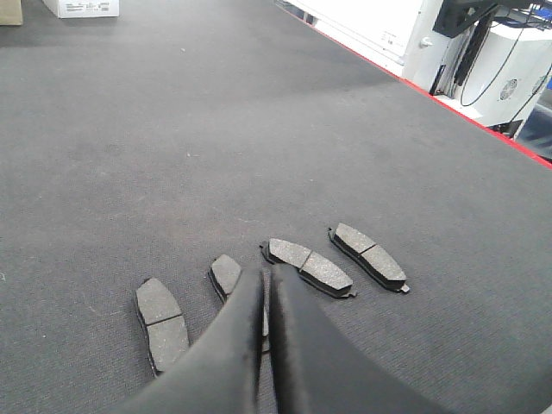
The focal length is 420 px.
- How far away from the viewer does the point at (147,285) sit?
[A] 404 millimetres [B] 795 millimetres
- A
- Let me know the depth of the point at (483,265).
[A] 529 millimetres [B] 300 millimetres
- A
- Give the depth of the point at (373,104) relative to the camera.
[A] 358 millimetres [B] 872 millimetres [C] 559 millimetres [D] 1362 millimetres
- B
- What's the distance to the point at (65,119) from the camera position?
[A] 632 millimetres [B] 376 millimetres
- A
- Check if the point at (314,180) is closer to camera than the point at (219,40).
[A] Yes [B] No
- A
